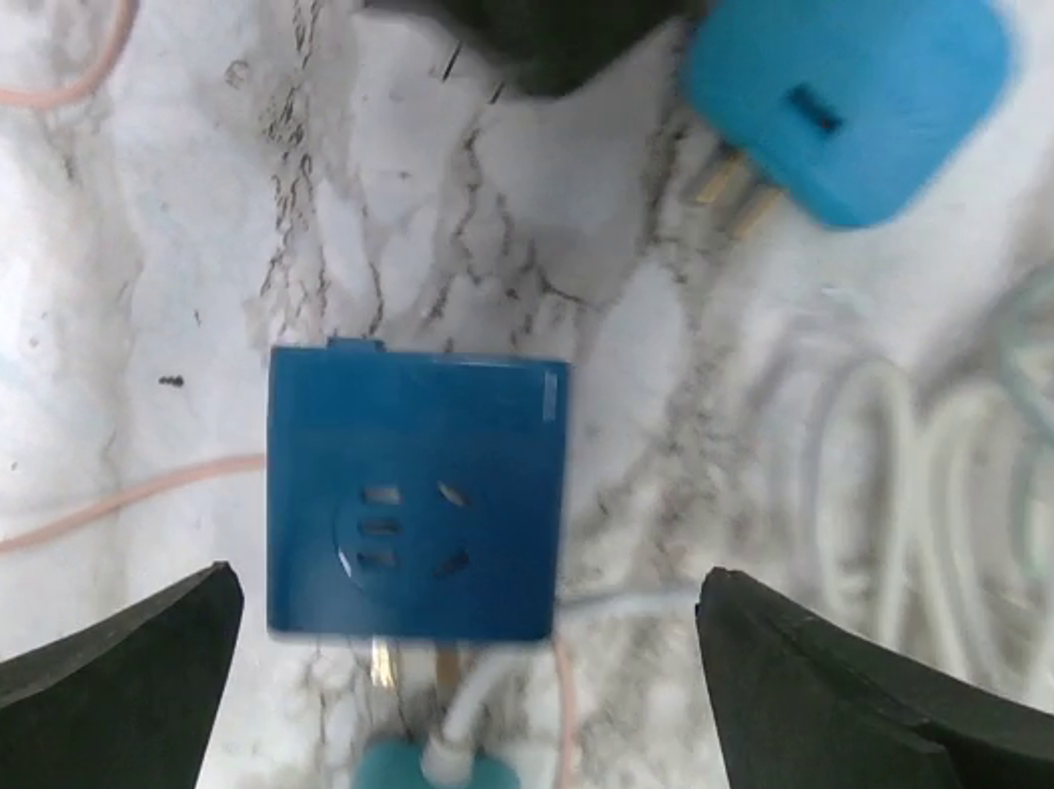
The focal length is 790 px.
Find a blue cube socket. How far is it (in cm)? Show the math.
Pixel: (413, 461)
Endpoints: (269, 483), (561, 501)
Size in the image = √((561 - 269)² + (501 - 483)²) = 293 px
True size ≈ 5.7 cm
Distance from the camera = focal length · true size / size in the image = 790 · 5.7 / 293 = 15.4 cm
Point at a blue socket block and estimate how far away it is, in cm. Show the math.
Pixel: (846, 99)
Endpoints: (700, 114), (986, 114)
Size in the image = 986 - 700 = 286 px
True size ≈ 6.5 cm
Distance from the camera = focal length · true size / size in the image = 790 · 6.5 / 286 = 18.0 cm
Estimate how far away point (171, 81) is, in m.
0.191
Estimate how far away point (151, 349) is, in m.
0.207
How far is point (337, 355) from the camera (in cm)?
14.9
